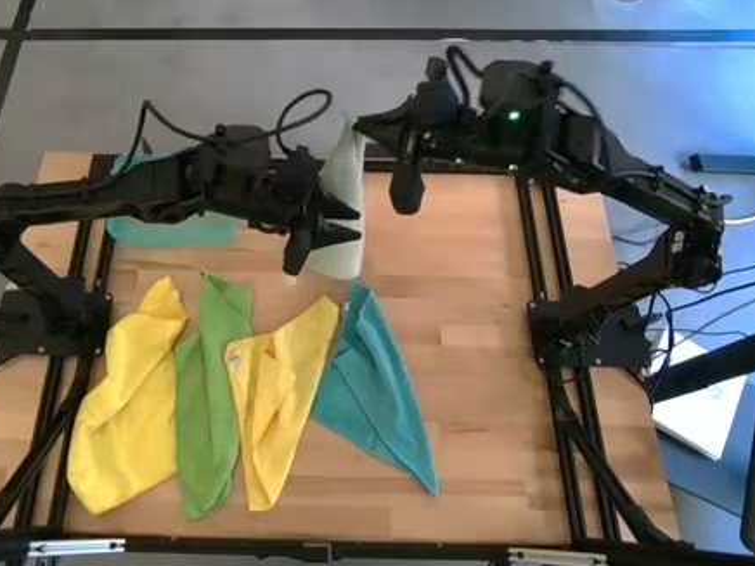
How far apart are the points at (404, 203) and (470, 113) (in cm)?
12.2
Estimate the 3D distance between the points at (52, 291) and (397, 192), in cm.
56.6
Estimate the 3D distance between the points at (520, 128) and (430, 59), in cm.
15.6
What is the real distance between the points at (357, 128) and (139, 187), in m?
0.270
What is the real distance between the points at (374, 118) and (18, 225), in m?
0.441
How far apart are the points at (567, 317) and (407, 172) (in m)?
0.480
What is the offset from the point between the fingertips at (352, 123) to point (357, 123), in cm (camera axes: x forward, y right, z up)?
-0.9, 0.6, -0.2
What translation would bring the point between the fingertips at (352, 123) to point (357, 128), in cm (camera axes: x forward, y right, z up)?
-0.7, 0.6, -0.8
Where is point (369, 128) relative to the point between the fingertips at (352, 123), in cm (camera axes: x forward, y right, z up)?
-1.9, 1.9, -1.1
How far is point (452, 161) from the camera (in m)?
0.628
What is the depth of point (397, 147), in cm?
62.8
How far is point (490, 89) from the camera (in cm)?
53.1
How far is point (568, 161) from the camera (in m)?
0.574
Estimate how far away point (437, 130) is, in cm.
56.4
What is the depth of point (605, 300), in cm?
84.0
